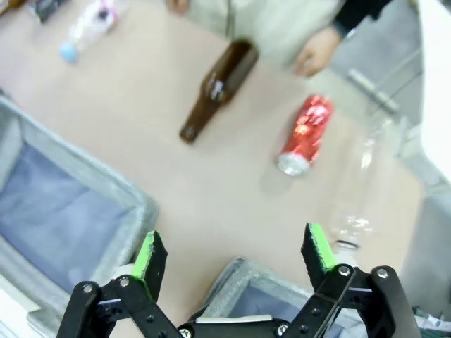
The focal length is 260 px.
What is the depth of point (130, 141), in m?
0.367
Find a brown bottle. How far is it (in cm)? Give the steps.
Location: (223, 81)
Edges: (202, 82), (230, 100)
Span in pixels = √((230 - 202)² + (100 - 82)²) = 33 px
Real span ≈ 5.0 cm
Distance = focal length × real span / span in pixels = 260 × 5.0 / 33 = 39.4 cm
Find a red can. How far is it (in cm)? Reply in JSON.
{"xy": [298, 155], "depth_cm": 35.9}
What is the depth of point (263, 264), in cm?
36.3
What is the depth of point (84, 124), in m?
0.358
